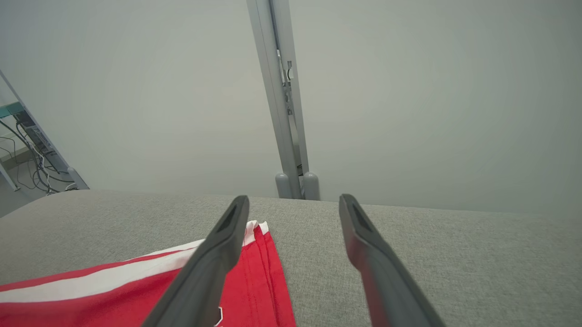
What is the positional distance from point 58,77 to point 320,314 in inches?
38.18

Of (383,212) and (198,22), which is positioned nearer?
(383,212)

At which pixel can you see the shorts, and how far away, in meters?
(137, 286), 0.182 meters

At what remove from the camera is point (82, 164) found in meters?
0.881

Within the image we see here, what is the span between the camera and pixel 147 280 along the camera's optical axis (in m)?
0.186

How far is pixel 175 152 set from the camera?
676mm

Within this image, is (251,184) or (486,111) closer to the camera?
(486,111)

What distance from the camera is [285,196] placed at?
624 mm

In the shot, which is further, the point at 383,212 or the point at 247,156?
the point at 247,156

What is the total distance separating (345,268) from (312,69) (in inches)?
15.11

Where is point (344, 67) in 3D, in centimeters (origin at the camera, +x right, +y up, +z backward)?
(10.1, 21.1, -42.0)

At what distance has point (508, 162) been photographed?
41.5 cm

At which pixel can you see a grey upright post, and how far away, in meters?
(284, 104), 0.499 meters

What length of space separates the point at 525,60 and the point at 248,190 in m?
0.640

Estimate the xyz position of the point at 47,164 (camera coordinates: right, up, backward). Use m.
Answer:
(-1.538, 0.098, -1.352)

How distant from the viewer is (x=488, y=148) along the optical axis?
1.358 ft

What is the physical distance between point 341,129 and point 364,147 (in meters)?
0.066

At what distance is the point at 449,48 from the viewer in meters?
0.353

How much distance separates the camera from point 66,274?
7.88 inches
